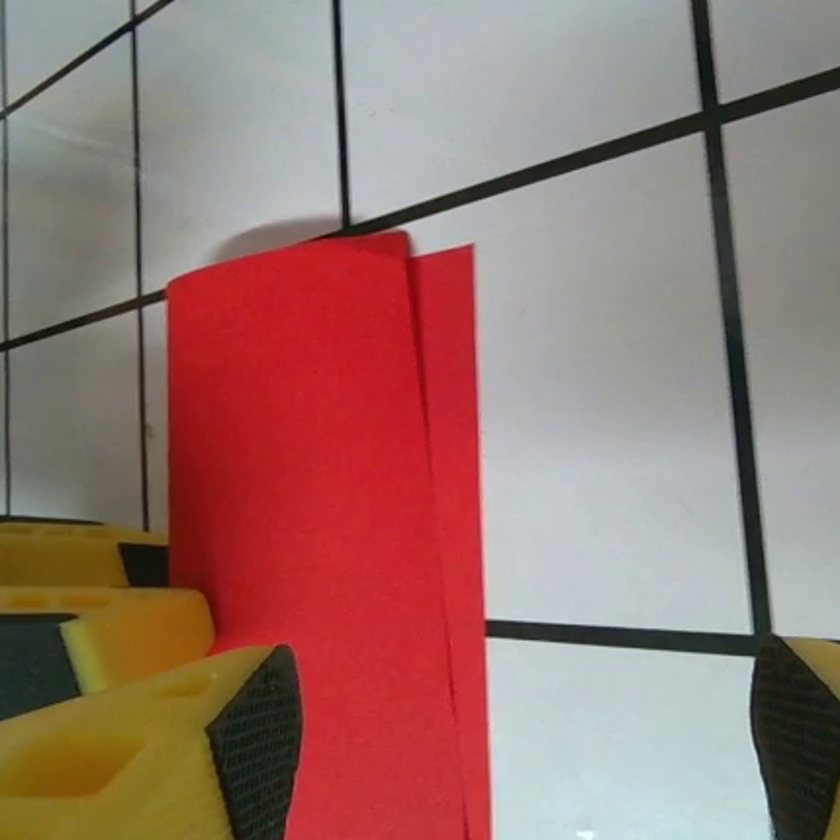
[INFO] lateral correction for the red paper @ (302, 492): left by 56 millimetres
[INFO] approach-axis distance from fingertips to the red paper @ (302, 492): 100 millimetres
